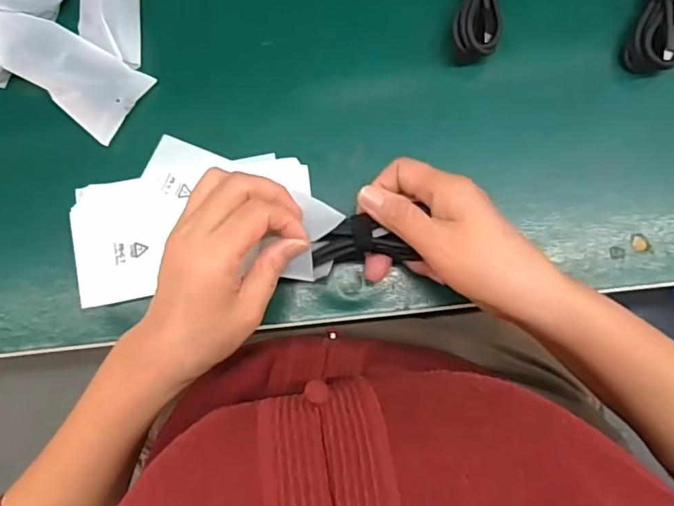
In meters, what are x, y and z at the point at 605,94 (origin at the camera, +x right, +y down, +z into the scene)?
(0.194, -0.120, 0.405)

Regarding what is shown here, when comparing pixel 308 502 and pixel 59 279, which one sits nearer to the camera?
pixel 308 502

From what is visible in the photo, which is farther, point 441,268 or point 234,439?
point 441,268

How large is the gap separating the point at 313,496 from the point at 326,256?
0.15 meters

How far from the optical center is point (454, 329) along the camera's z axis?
0.46 m

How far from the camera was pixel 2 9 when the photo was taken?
0.38 m

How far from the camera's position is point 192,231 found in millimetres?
293

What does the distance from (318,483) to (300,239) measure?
5.56 inches

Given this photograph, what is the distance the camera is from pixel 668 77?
401mm

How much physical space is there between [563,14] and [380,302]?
26.6cm

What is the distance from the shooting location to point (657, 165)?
0.40m

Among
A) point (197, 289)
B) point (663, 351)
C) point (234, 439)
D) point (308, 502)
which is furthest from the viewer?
point (663, 351)

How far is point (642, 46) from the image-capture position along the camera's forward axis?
1.257 feet

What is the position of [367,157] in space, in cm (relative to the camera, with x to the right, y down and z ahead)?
(2.0, -7.4, 39.8)

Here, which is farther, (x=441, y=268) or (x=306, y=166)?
(x=306, y=166)

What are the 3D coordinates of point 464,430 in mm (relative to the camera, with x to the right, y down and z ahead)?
(51, 72, 242)

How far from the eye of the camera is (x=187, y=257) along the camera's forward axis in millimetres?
288

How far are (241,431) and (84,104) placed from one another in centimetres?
27.9

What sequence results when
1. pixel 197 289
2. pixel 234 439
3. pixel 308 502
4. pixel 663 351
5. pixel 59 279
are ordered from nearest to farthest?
pixel 308 502, pixel 234 439, pixel 197 289, pixel 663 351, pixel 59 279

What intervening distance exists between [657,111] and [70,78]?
1.446 ft

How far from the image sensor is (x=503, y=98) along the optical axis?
409 mm

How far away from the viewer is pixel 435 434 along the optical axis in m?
0.24

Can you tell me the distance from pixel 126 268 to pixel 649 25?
0.41 meters
